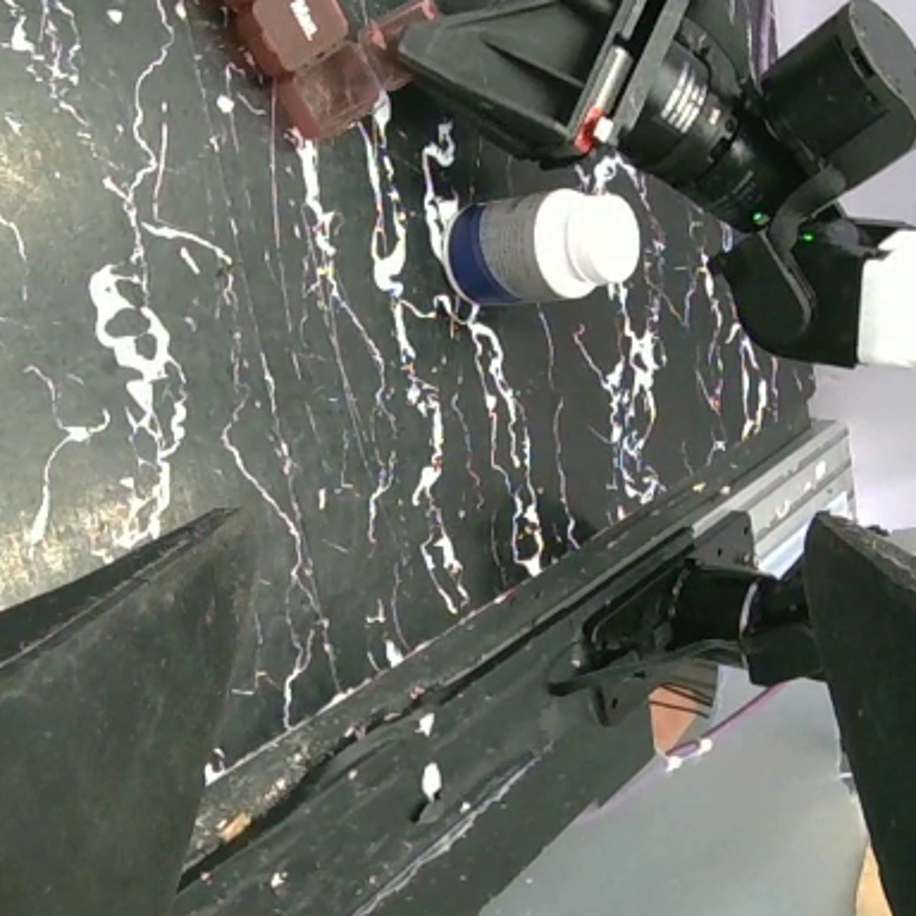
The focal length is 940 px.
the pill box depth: 36.0 cm
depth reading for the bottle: 41.4 cm
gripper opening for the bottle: 4.8 cm
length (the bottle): 9.4 cm
